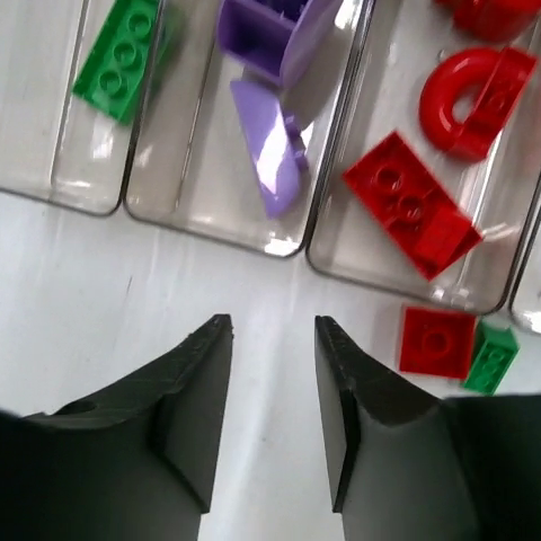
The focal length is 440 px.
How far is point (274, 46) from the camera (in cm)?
17.5
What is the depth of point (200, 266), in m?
0.241
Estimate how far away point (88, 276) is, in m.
0.250
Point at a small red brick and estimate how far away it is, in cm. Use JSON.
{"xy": [436, 338], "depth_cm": 20.7}
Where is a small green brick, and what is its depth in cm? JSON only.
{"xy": [491, 357], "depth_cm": 21.1}
